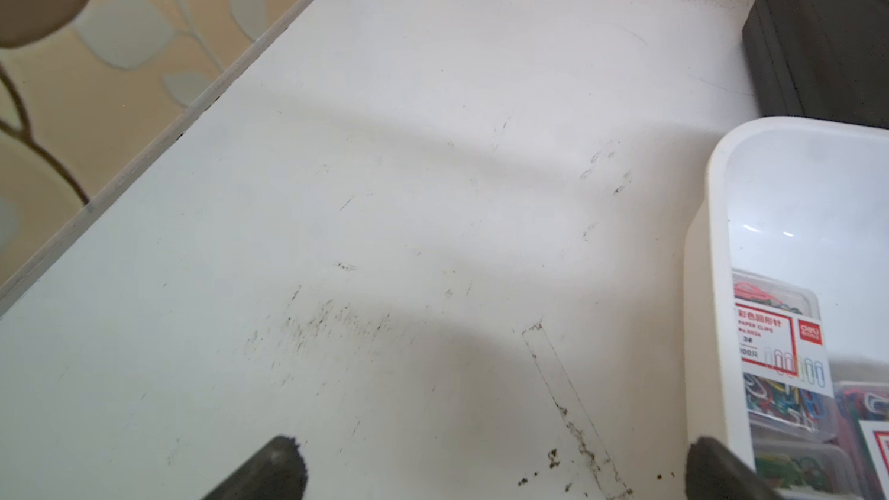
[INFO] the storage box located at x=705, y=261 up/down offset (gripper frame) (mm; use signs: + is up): 1
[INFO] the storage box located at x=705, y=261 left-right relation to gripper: right
